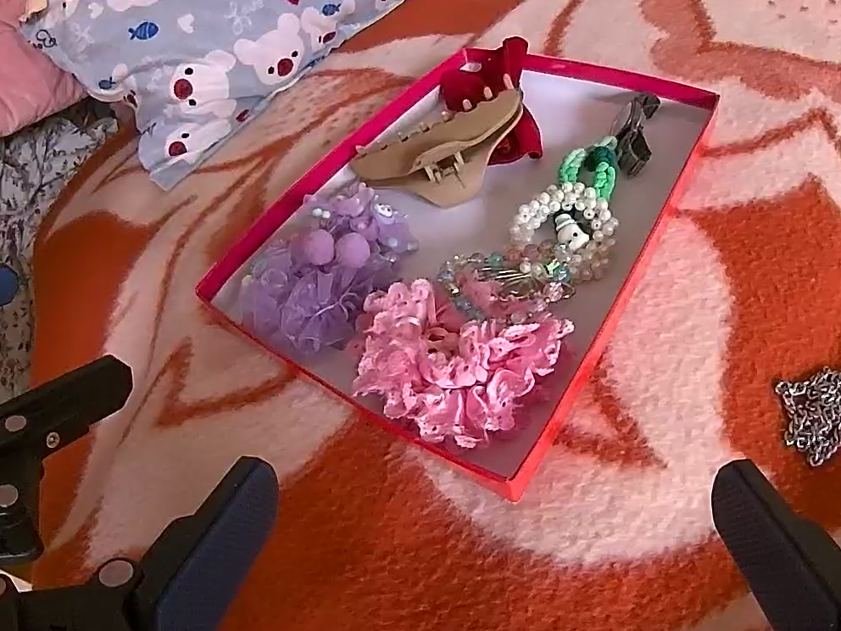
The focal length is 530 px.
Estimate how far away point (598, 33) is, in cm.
40.5
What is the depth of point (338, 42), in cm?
48.7
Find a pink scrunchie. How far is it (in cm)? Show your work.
Position in the image: (459, 377)
Opposite edges: (362, 343), (533, 390)
Size in the image = √((533 − 362)² + (390 − 343)²) = 177 px
True size ≈ 7.0 cm
Depth = focal length × true size / size in the image = 530 × 7.0 / 177 = 21.0 cm
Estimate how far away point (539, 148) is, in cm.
31.6
